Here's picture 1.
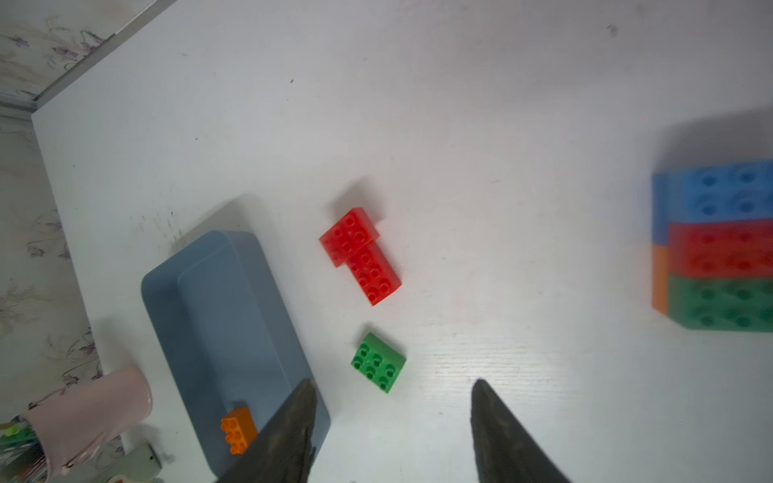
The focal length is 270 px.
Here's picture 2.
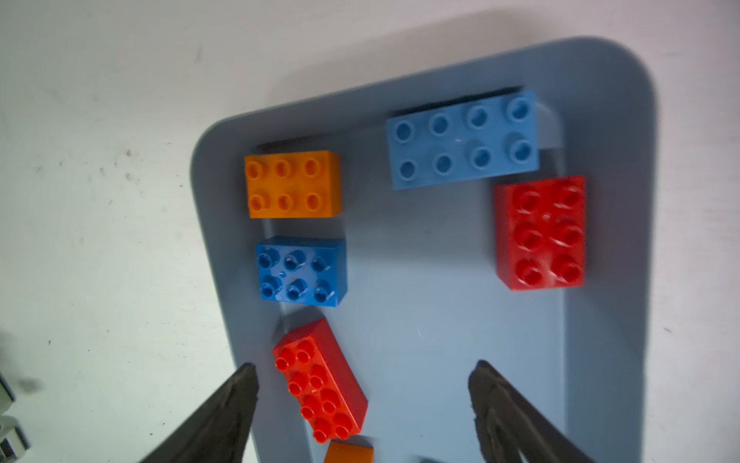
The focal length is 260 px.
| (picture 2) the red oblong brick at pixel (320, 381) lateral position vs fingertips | 0.03 m to the left |
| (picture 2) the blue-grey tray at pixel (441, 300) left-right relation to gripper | right |
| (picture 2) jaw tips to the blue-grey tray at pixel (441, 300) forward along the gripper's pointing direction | 0.06 m |
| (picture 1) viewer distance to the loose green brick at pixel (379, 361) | 0.27 m |
